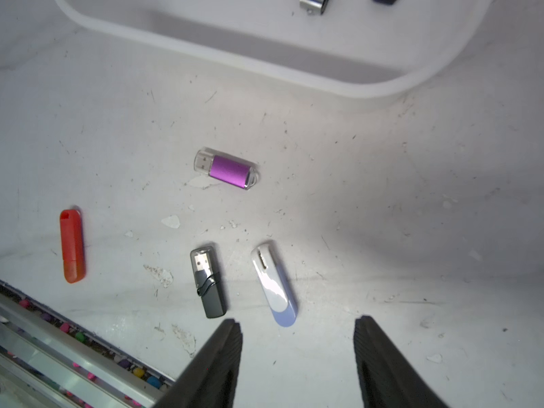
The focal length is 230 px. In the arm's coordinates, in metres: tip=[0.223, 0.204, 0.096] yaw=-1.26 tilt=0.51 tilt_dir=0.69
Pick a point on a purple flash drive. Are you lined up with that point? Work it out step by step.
Purple flash drive: at (221, 167)
Where the gripper would land: (318, 272)
Gap right in the picture ≈ -0.078 m
Gap up in the picture ≈ 0.075 m
Picture right, in the arm's axes = (cos(yaw), sin(yaw)) = (cos(-1.26), sin(-1.26)) = (0.306, -0.952)
Picture up, in the arm's axes = (-sin(yaw), cos(yaw)) = (0.952, 0.306)
Move = gap right × picture right + gap up × picture up = -0.078 × (0.306, -0.952) + 0.075 × (0.952, 0.306) = (0.048, 0.097) m
Target = tip + move = (0.223, 0.204) + (0.048, 0.097) = (0.271, 0.301) m
Distance to move = √(0.048² + 0.097²) = 0.108 m
Lined up (within 0.02 m)? 0.108 ≥ 0.02, so no
